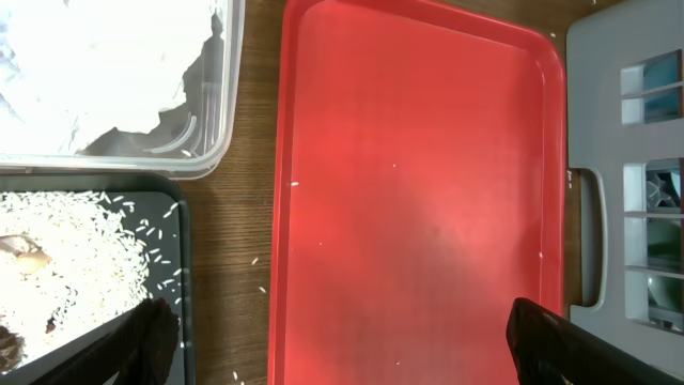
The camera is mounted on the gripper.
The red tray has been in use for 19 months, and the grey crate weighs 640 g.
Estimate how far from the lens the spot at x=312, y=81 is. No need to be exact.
28 cm
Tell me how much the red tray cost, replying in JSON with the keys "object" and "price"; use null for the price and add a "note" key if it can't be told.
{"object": "red tray", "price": null, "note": "The price can't be told from the photo."}
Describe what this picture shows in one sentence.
A gripper's two dark fingers reach over a wooden surface holding a nearly empty red tray, a dark tray of white rice-like grains, a clear plastic container with something white in it, and a grey plastic crate or basket.
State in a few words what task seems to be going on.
Possibly moving items between trays
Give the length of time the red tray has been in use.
19 months
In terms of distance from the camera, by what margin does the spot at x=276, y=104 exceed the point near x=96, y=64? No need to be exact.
7 cm
